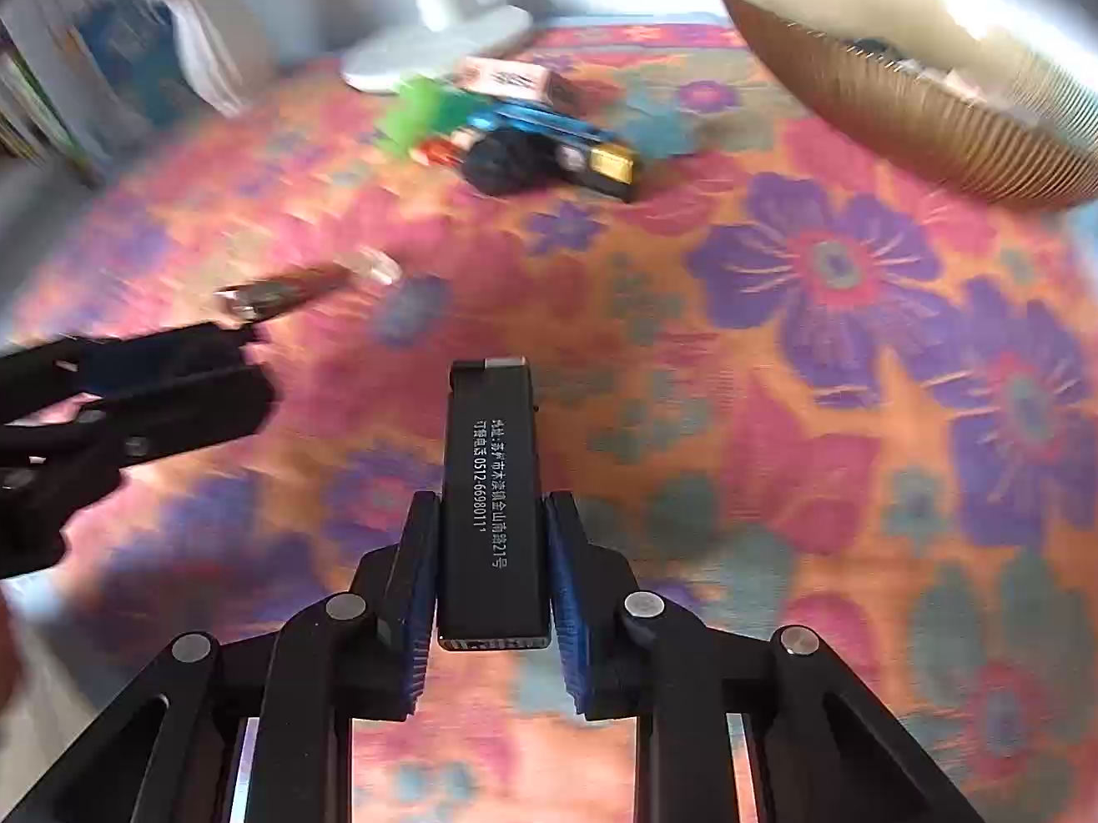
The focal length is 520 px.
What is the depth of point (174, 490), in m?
0.164
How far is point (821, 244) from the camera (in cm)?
16.1
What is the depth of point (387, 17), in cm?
44.4
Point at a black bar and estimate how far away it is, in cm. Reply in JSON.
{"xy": [493, 494], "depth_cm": 11.4}
